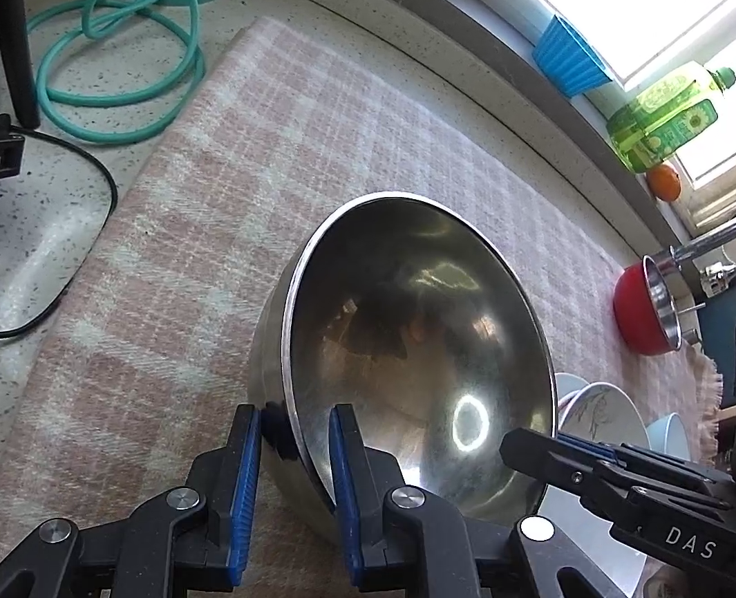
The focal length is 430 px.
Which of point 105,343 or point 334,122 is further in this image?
point 334,122

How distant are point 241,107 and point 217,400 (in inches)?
6.61

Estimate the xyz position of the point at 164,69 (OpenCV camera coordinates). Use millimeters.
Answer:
(-139, -167, 246)

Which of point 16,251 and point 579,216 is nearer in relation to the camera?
point 16,251

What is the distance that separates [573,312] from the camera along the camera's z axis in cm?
35.7

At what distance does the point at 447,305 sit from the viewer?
19.0 cm

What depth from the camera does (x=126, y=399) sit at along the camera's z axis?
144 mm

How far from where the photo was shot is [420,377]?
0.181 meters

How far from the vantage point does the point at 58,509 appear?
11.1cm

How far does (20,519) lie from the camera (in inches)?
3.90

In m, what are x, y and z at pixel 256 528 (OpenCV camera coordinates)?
(-0.045, 0.099, 0.157)

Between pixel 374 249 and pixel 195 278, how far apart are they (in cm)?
8.2

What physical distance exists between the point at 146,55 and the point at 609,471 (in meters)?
0.365

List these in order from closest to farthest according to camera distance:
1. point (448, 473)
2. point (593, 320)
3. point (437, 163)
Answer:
point (448, 473) < point (437, 163) < point (593, 320)

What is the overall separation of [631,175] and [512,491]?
571mm

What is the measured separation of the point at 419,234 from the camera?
174mm

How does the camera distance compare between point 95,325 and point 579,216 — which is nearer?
point 95,325

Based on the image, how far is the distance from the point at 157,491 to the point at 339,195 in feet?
0.605

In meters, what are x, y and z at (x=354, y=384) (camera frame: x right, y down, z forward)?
(-0.005, 0.033, 0.161)

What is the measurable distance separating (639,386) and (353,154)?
405 millimetres

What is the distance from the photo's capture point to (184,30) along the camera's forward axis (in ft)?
0.865

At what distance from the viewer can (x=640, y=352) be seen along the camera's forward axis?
0.400 metres

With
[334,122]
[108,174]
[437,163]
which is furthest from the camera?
[437,163]
